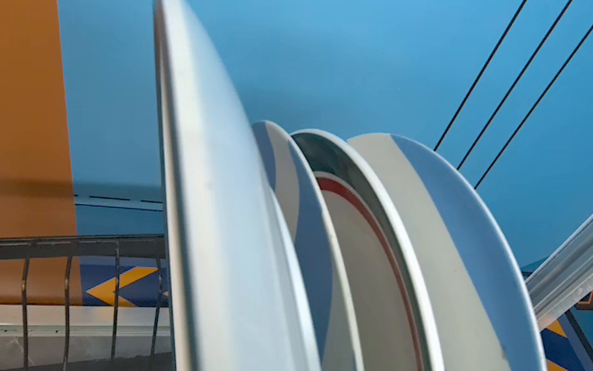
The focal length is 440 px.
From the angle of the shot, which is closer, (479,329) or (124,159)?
(479,329)

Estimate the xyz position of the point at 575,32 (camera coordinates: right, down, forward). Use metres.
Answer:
(0.227, -0.117, 0.344)

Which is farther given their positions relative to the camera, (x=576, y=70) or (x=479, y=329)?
(x=576, y=70)

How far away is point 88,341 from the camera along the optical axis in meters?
0.475

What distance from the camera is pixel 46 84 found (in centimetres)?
32.0

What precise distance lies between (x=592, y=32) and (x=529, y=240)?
28.1 centimetres

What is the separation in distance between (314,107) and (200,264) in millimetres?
306

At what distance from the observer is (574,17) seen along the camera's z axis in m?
0.333

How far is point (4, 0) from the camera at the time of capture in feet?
0.902

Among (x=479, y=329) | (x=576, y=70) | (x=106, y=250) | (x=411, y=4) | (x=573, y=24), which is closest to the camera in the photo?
(x=479, y=329)

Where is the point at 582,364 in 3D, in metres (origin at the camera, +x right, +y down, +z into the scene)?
(0.367, 0.213, 0.569)

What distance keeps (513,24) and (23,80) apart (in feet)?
1.213

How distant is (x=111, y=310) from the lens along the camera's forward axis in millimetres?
515

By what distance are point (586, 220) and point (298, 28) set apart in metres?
0.447

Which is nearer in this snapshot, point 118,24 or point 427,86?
point 118,24

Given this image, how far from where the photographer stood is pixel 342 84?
1.154ft

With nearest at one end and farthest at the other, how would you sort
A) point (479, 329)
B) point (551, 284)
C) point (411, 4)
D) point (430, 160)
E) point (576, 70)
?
point (479, 329) → point (430, 160) → point (411, 4) → point (576, 70) → point (551, 284)

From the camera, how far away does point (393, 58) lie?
340 millimetres

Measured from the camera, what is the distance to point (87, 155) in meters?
0.371

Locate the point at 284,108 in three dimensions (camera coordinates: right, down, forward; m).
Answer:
(-0.010, -0.061, 0.362)

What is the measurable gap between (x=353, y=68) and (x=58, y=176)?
0.266 meters

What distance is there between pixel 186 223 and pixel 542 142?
1.470ft

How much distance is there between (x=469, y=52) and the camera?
345 mm
